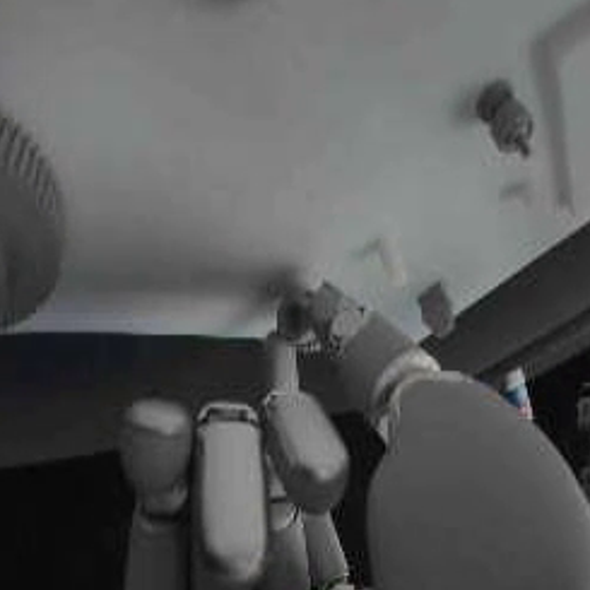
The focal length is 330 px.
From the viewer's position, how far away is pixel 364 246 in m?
0.14

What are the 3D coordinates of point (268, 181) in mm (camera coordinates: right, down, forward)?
(-8, -28, 101)

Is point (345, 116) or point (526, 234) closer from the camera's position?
point (345, 116)

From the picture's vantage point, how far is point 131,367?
16.2 cm

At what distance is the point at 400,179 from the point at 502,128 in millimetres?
39

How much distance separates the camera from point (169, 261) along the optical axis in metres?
0.11

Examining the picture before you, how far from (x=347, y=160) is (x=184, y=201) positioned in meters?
0.05

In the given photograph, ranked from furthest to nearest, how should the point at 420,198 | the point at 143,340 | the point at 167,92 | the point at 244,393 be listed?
1. the point at 244,393
2. the point at 143,340
3. the point at 420,198
4. the point at 167,92

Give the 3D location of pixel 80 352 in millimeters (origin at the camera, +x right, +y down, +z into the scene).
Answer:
(-100, 15, 135)

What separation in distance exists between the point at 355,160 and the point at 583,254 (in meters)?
0.27

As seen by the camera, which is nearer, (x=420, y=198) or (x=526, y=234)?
(x=420, y=198)

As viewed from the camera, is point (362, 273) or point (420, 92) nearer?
point (420, 92)

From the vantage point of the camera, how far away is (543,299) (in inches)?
11.94

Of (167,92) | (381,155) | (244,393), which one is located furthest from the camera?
(244,393)

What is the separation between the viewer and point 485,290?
22.6cm

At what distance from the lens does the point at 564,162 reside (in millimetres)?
113

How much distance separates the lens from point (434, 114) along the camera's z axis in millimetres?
94

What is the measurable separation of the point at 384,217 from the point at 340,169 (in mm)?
34

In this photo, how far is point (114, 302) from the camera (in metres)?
0.11

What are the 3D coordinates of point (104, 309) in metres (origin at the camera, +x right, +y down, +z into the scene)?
(-0.072, 0.001, 0.114)

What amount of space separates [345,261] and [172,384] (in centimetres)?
12.2

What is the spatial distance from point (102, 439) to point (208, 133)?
215 millimetres

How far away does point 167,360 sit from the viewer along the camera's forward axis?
170mm
